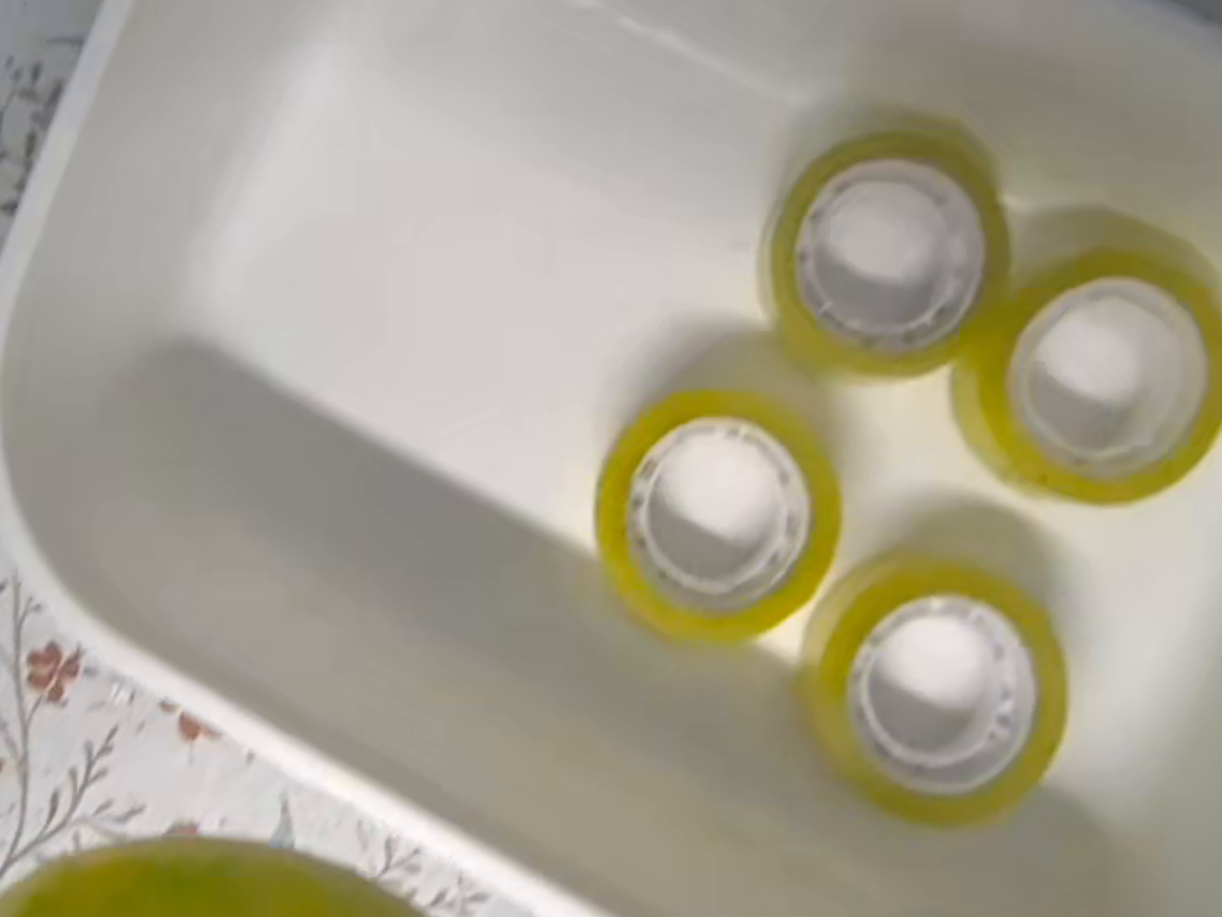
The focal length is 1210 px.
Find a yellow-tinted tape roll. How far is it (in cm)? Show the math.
Pixel: (1129, 275)
Edges: (1037, 488), (1165, 261)
Apparent size = √((1165 − 1037)² + (488 − 261)²) = 261 px
Actual size ≈ 4.7 cm
Distance = focal length × actual size ÷ apparent size = 1210 × 4.7 ÷ 261 = 21.8 cm
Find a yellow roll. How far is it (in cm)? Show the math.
Pixel: (888, 223)
Edges: (765, 270), (1003, 230)
Apparent size = √((1003 − 765)² + (270 − 230)²) = 241 px
Actual size ≈ 4.5 cm
Distance = focal length × actual size ÷ apparent size = 1210 × 4.5 ÷ 241 = 22.6 cm
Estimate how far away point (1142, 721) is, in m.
0.250
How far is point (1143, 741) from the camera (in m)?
0.250
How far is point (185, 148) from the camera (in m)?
0.241
